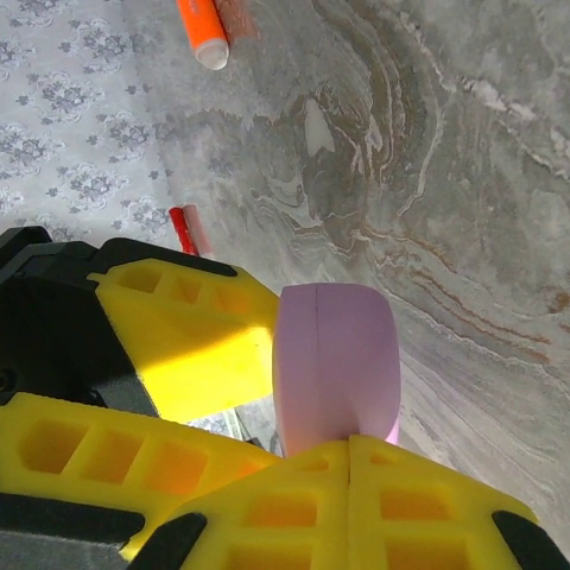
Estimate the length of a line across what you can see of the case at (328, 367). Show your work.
Physical size ≈ 2.6 cm
Edges: (273, 371), (399, 362)
Size in the image = √((399 − 273)² + (371 − 362)²) = 126 px
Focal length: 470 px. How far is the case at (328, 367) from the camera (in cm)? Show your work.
Depth = focal length × physical size / size in the image = 470 × 2.6 / 126 = 9.7 cm
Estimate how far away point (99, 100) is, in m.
0.62
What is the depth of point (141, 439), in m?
0.09
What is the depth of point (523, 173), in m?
0.08
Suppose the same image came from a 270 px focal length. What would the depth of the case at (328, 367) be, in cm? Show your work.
Depth = focal length × physical size / size in the image = 270 × 2.6 / 126 = 5.6 cm
